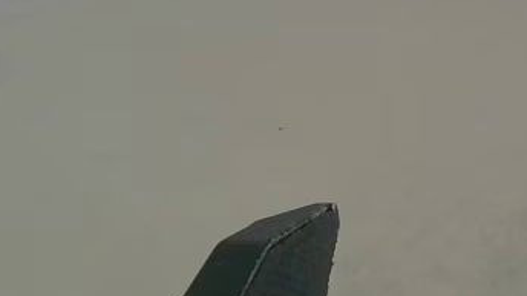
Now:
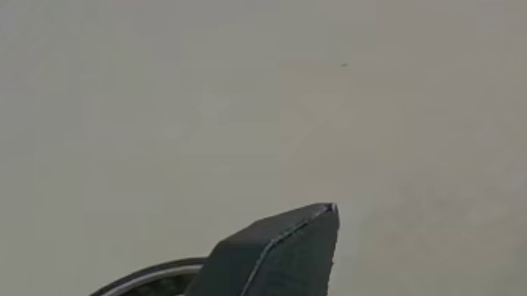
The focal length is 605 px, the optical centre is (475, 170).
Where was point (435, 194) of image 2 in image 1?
[377, 276]
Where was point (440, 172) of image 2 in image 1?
[382, 251]
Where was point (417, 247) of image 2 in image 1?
out of view
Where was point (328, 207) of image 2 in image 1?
on the gripper
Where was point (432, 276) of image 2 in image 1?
out of view
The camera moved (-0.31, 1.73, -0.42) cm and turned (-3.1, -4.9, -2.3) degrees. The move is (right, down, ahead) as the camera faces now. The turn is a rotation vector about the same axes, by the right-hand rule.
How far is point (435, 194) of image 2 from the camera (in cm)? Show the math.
In image 1: (377, 276)
Lens distortion: small
Without the rotation = (377, 276) rotated by (3.1, 4.9, 2.3) degrees = (427, 239)
Disparity in y = 239 − 194 = 45 px
Pixels from centre = 239 − 170 = 69 px
Depth = (focal length × move down − pixels from centre × move ahead) ÷ disparity = (605 × 1.73 − 69 × (-0.42)) ÷ 45 = (1046.65 − (-28.98)) ÷ 45 = 1075.63 ÷ 45 = 23.9 cm
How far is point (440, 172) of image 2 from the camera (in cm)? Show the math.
In image 1: (382, 251)
Lens distortion: small
Without the rotation = (382, 251) rotated by (3.1, 4.9, 2.3) degrees = (432, 215)
Disparity in y = 215 − 172 = 43 px
Pixels from centre = 215 − 170 = 45 px
Depth = (focal length × move down − pixels from centre × move ahead) ÷ disparity = (605 × 1.73 − 45 × (-0.42)) ÷ 43 = (1046.65 − (-18.9)) ÷ 43 = 1065.55 ÷ 43 = 24.8 cm
